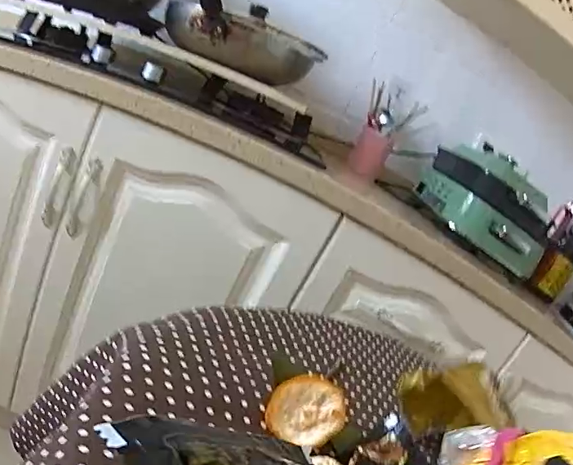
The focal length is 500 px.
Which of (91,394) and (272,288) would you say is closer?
(91,394)

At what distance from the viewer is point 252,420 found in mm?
283

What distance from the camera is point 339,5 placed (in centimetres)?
121.8

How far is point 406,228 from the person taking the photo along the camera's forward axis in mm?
787

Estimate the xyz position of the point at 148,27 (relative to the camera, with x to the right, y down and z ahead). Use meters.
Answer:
(-0.278, -0.468, 1.022)

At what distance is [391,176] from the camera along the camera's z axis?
1.280 metres

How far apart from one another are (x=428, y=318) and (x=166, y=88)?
1.977ft

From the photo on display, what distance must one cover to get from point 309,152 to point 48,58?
0.502 m

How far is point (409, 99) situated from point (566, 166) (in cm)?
51.1

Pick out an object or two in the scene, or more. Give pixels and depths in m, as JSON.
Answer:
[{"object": "green appliance", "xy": [485, 199], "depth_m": 0.922}, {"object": "yellow wrapper", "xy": [526, 460], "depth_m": 0.204}, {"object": "stove", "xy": [134, 56], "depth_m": 0.892}]

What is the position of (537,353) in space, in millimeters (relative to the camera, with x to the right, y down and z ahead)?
(479, 195, 846)

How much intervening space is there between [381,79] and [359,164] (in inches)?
10.77

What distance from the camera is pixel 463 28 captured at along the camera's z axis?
48.27 inches

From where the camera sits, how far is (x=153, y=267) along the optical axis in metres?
0.816

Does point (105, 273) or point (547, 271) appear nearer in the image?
point (105, 273)

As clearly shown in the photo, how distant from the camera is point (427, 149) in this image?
130.7 cm

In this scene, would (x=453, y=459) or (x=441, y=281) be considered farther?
(x=441, y=281)

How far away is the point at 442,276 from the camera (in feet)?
2.658
